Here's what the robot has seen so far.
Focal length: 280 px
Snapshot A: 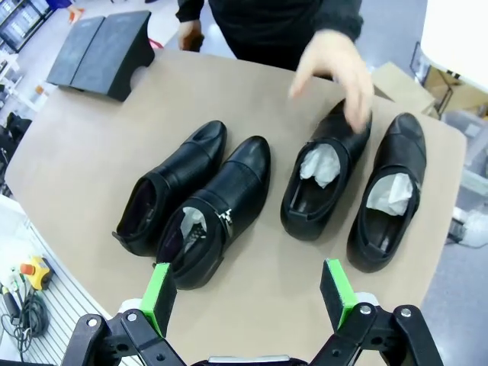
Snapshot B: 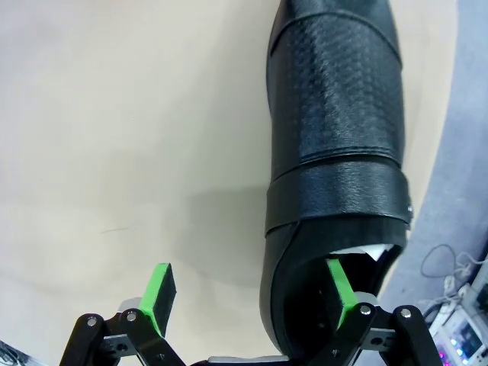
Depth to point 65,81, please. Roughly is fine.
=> 165 millimeters.
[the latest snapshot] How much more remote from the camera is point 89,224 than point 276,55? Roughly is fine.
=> 73 millimeters.
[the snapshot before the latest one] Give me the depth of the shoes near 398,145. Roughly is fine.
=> 360 millimeters.
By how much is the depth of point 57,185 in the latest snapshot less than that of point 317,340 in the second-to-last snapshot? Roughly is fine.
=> 152 millimeters.
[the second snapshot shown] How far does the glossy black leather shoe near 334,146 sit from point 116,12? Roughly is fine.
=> 166 millimeters.
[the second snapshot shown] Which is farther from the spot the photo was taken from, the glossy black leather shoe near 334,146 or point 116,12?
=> Point 116,12.
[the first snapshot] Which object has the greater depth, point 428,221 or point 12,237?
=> Point 12,237.
